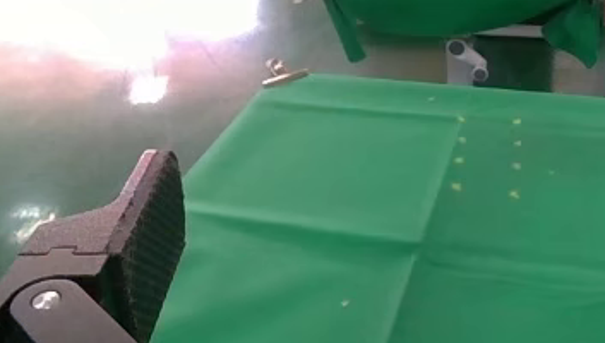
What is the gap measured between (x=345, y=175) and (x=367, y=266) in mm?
182

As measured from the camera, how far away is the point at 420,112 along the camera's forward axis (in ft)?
3.645

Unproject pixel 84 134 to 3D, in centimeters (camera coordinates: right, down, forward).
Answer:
(-75.1, -13.3, 268.4)

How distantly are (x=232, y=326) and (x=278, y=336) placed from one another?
0.173 ft

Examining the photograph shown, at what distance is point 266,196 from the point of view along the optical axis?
3.186ft

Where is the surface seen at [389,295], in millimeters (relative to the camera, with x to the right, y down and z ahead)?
(96, 132, 803)

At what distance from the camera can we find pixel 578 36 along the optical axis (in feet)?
5.624

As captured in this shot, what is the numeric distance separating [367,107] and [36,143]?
1.813m

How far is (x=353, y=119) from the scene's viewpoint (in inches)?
43.81

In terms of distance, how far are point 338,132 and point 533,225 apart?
32.4 centimetres

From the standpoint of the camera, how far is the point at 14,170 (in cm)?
253.0

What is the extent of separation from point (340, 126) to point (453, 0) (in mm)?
772

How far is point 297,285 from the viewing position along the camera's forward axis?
2.723 feet

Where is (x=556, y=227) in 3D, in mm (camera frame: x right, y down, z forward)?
(305, 67, 874)

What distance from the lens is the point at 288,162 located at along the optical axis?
1030 mm

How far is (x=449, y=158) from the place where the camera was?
100.9 centimetres

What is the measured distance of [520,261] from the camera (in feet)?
2.727

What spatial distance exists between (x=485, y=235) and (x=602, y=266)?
0.135 meters
